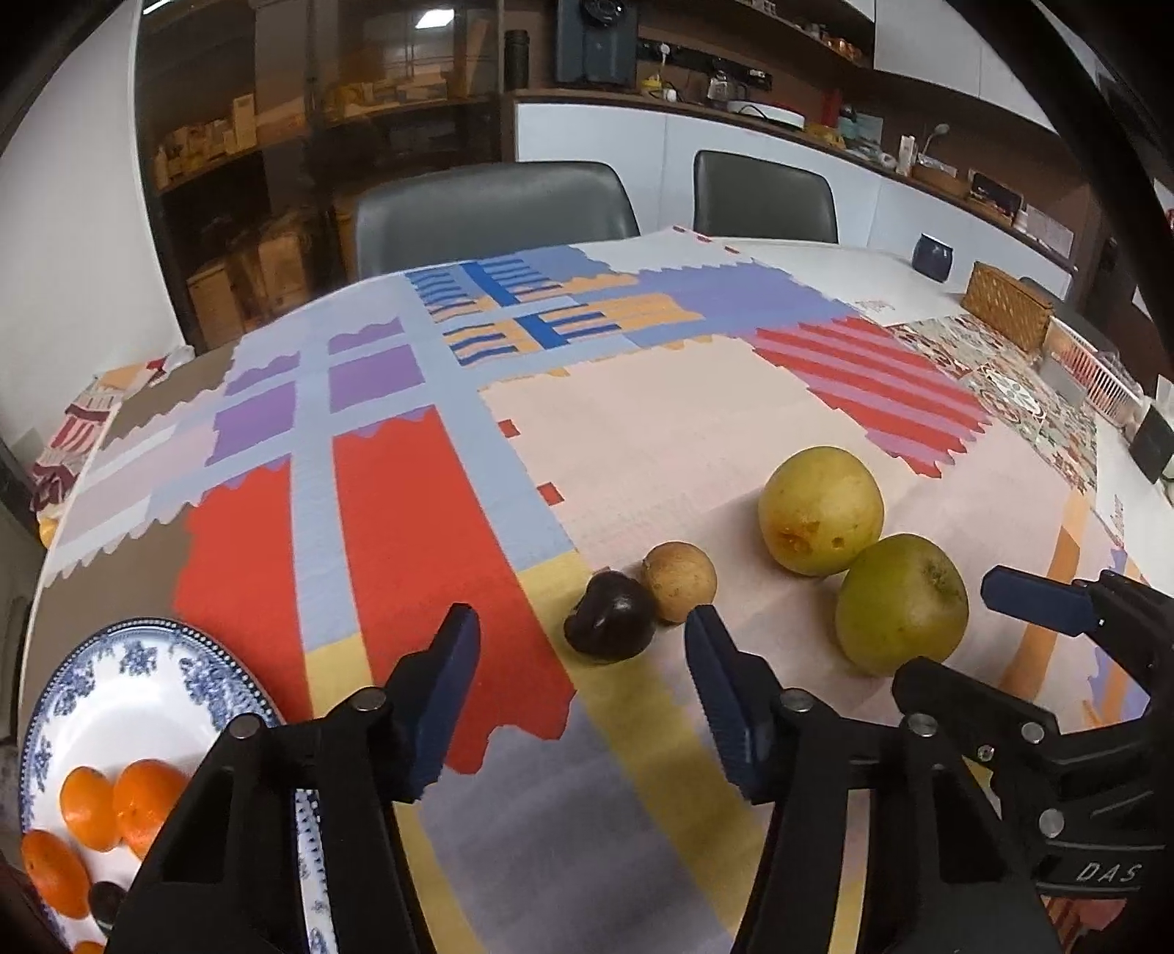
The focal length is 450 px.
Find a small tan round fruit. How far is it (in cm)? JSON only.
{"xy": [679, 580], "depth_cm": 13.6}
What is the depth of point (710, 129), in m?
0.86
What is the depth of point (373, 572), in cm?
16.1
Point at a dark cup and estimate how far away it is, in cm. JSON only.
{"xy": [934, 257], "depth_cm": 60.0}
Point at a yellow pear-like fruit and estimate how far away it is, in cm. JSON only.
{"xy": [820, 511], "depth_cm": 13.6}
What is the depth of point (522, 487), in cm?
19.4
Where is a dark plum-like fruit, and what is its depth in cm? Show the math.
Pixel: (610, 617)
Endpoints: (588, 661), (638, 581)
Apparent size = sqrt((638 - 588)**2 + (661 - 581)**2) = 94 px
True size ~ 2.9 cm
Distance = focal length * true size / apparent size = 450 * 2.9 / 94 = 13.9 cm
